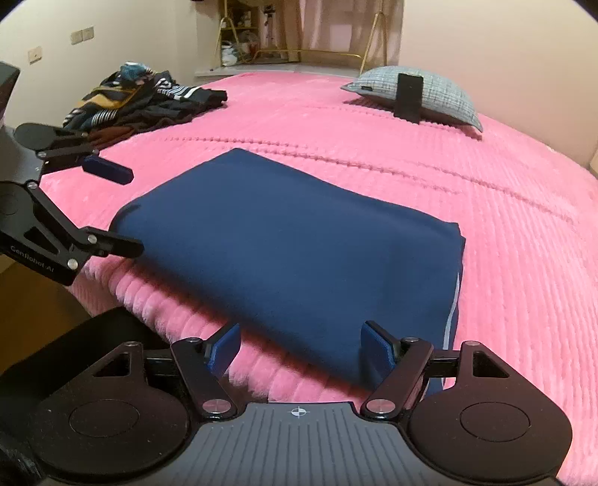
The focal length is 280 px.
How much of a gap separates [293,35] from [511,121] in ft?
5.333

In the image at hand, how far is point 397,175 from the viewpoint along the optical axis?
429 mm

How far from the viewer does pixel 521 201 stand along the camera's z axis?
1.339ft

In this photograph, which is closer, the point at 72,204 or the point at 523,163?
the point at 72,204

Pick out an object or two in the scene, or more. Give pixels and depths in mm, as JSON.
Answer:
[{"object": "grey checked pillow", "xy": [443, 95], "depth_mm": 644}, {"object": "folded navy garment", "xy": [292, 246], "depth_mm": 243}]

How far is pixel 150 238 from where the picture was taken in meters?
0.230

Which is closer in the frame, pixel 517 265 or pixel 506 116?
pixel 517 265

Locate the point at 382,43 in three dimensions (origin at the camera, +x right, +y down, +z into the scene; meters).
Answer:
(0.563, -1.403, 1.396)

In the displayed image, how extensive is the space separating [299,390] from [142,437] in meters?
0.154

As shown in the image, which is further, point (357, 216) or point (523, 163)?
point (523, 163)

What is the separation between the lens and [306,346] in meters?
0.185

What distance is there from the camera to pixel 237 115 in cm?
66.9

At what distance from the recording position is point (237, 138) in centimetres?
53.3

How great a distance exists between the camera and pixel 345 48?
1636 mm

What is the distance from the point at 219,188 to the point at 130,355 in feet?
0.848

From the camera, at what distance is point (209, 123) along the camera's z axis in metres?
0.627

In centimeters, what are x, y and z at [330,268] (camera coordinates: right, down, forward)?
(2.6, 1.1, 22.9)

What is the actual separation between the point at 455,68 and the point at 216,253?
4.808 ft
